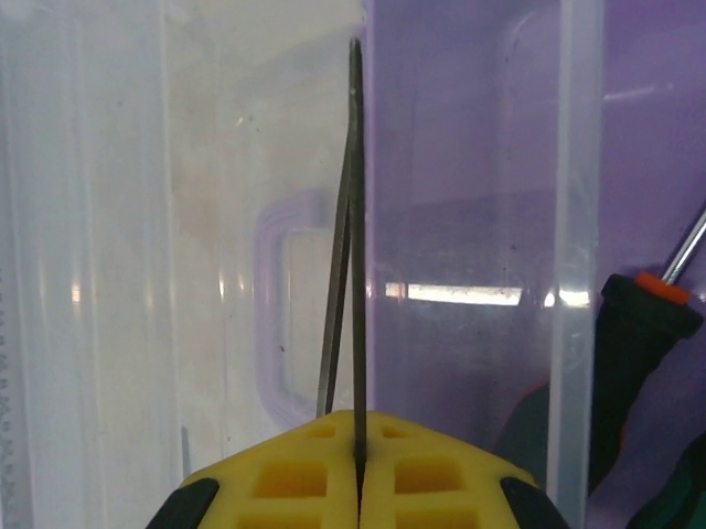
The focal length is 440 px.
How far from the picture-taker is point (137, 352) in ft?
1.260

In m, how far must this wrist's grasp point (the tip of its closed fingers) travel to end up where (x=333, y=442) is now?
0.019

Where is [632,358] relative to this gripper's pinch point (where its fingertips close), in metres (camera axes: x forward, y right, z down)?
(0.025, 0.076, -0.011)

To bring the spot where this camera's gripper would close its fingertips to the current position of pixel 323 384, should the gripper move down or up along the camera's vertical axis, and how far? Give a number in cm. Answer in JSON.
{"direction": "down", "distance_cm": 2.5}

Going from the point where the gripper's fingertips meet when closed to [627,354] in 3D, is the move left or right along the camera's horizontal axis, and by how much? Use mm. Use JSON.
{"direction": "right", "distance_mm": 75}

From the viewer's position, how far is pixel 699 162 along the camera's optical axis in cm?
12.1

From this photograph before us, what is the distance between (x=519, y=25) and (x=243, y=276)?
19.7 cm

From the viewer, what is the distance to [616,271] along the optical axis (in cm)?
13.5

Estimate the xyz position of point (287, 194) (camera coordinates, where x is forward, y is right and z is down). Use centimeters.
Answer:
(23.9, -3.6, -4.1)

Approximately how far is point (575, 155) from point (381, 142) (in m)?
0.082

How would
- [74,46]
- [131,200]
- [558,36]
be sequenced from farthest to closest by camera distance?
[74,46]
[131,200]
[558,36]

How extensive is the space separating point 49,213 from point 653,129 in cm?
62.0

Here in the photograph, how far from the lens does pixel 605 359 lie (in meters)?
0.121

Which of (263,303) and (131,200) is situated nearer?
(263,303)

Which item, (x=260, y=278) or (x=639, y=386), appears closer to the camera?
(x=639, y=386)

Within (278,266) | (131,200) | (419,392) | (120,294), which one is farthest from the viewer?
(120,294)

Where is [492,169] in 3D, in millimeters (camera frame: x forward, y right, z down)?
(161, 52, -37)

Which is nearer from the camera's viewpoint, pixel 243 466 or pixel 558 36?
pixel 243 466

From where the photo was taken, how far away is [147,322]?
36.7 centimetres

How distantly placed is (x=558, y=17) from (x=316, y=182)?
0.125 meters

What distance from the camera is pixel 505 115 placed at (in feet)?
0.514

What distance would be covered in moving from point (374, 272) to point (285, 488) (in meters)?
0.136

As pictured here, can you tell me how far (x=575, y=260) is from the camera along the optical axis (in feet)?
0.459

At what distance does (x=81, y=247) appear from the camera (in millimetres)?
464

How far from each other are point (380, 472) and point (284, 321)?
0.185 meters

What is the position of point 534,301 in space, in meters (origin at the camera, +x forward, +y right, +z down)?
(0.154, 0.064, 0.011)

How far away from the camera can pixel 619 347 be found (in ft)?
0.390
